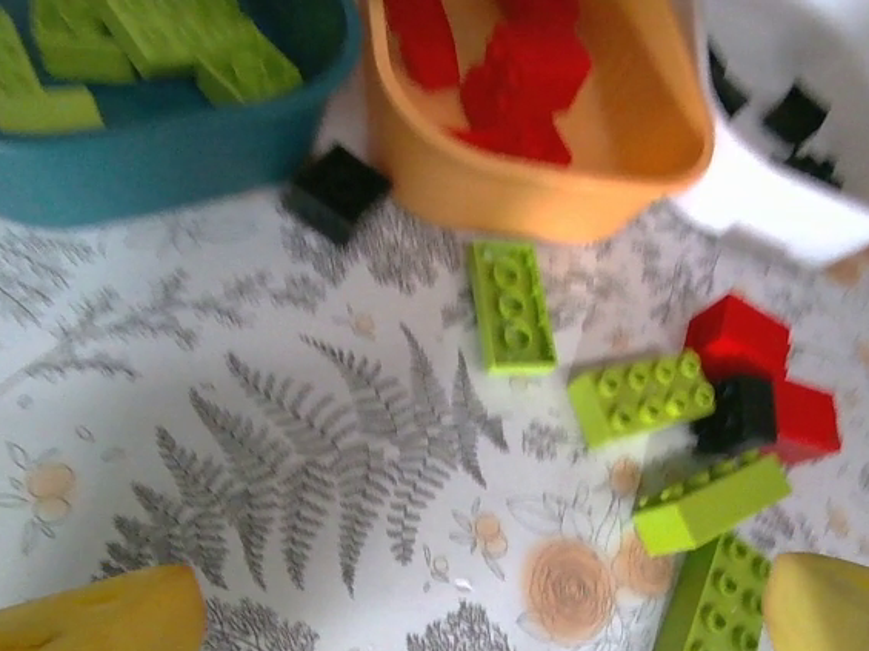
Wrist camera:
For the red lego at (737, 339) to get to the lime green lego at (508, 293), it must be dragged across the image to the left.
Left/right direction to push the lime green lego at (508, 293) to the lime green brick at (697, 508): right.
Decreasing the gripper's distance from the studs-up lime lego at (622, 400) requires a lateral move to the right.
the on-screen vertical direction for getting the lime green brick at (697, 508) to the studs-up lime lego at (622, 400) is up
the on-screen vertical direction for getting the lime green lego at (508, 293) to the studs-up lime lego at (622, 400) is down
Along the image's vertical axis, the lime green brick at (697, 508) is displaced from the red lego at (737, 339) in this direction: down.
